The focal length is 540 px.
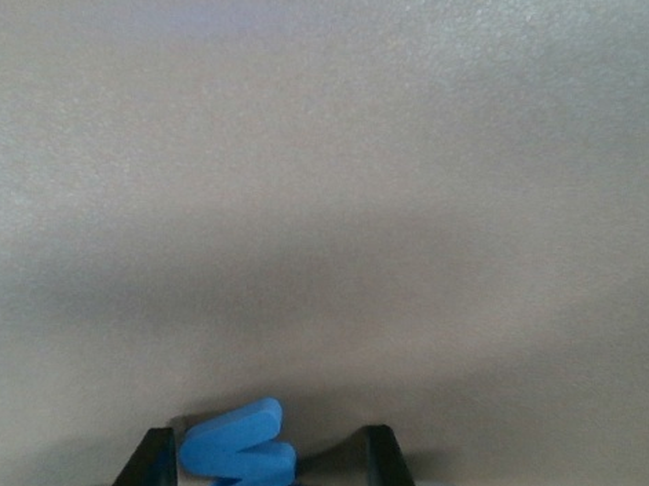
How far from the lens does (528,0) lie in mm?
128

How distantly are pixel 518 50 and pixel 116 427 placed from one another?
0.493 feet

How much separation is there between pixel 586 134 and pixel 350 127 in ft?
0.189

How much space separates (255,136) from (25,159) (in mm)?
63

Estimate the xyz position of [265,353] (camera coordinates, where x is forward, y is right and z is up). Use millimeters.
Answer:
(147, -17, -31)

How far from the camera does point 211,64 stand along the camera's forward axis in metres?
0.134

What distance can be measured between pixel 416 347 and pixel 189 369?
6.4 centimetres

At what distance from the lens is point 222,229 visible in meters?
0.142

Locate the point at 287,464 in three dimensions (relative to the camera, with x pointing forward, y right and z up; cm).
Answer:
(14.6, -1.0, -6.2)

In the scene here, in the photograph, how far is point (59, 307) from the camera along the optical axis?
148 millimetres

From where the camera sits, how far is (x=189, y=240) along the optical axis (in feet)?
0.468

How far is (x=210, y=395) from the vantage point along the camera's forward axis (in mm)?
151

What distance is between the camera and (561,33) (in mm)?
129

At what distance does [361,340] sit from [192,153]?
67mm

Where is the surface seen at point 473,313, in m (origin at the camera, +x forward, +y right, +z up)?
(0.143, 0.039, -0.019)

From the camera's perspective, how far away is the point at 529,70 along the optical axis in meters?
0.131

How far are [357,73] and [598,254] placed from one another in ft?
0.251

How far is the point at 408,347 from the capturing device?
145mm
